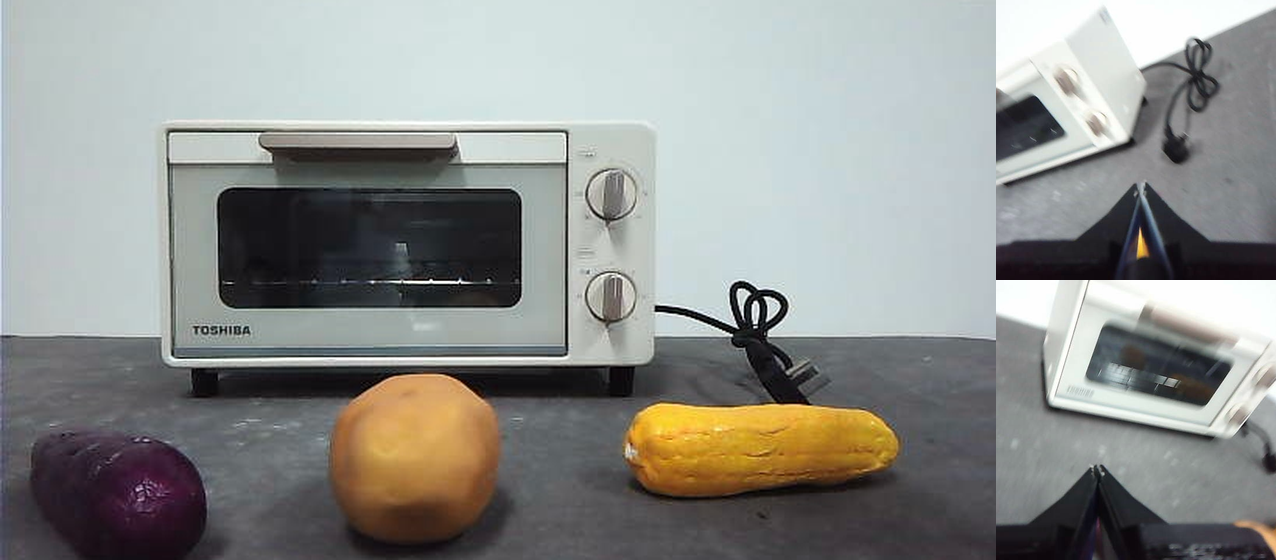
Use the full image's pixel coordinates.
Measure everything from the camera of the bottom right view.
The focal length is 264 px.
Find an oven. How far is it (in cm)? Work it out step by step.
Pixel: (1157, 368)
Edge pixels: (1149, 424), (1172, 299)
Size in pixels = √((1172 - 1149)² + (424 - 299)²) = 127 px
Real size ≈ 19.8 cm
Distance = focal length · real size / size in pixels = 264 · 19.8 / 127 = 41.2 cm
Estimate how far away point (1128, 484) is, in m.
0.344
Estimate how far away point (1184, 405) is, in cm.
44.2
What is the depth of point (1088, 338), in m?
0.342
